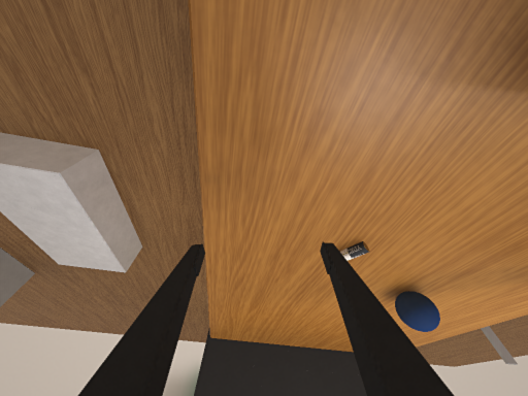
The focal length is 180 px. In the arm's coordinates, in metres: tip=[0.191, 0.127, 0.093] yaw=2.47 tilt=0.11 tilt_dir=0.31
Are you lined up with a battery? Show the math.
Battery: at (355, 251)
Going straight down, the gripper lands at: (266, 176)
Error right in the image ≈ 0.112 m
Error up in the image ≈ -0.101 m
Image right, in the arm's axes = (cos(yaw), sin(yaw)) = (cos(2.47), sin(2.47)) = (-0.783, 0.622)
Image up, in the arm's axes = (-sin(yaw), cos(yaw)) = (-0.622, -0.783)
Move = error right · image right + error up · image up = 0.112 · (-0.783, 0.622) + (-0.101) · (-0.622, -0.783) = (-0.025, 0.149) m
Goal = tip + move = (0.191, 0.127) + (-0.025, 0.149) = (0.166, 0.276) m
Length of the move = √((-0.025)² + 0.149²) = 0.151 m
Lined up (within 0.02 m)? 0.151 ≥ 0.02, so no
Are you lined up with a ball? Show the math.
Ball: at (417, 311)
Going straight down, the gripper lands at: (266, 176)
Error right in the image ≈ 0.233 m
Error up in the image ≈ -0.216 m
Image right, in the arm's axes = (cos(yaw), sin(yaw)) = (cos(2.47), sin(2.47)) = (-0.783, 0.622)
Image up, in the arm's axes = (-sin(yaw), cos(yaw)) = (-0.622, -0.783)
Move = error right · image right + error up · image up = 0.233 · (-0.783, 0.622) + (-0.216) · (-0.622, -0.783) = (-0.048, 0.314) m
Goal = tip + move = (0.191, 0.127) + (-0.048, 0.314) = (0.143, 0.441) m
Length of the move = √((-0.048)² + 0.314²) = 0.318 m
Lined up (within 0.02 m)? 0.318 ≥ 0.02, so no
